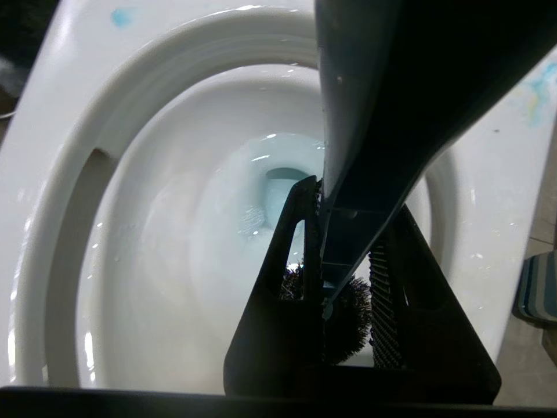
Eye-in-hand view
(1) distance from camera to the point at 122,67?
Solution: 29.2 centimeters
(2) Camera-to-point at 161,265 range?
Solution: 38.4 centimeters
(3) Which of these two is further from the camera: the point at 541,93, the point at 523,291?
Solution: The point at 523,291
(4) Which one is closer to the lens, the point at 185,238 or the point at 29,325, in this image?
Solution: The point at 29,325
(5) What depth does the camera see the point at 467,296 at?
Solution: 24.6 centimeters
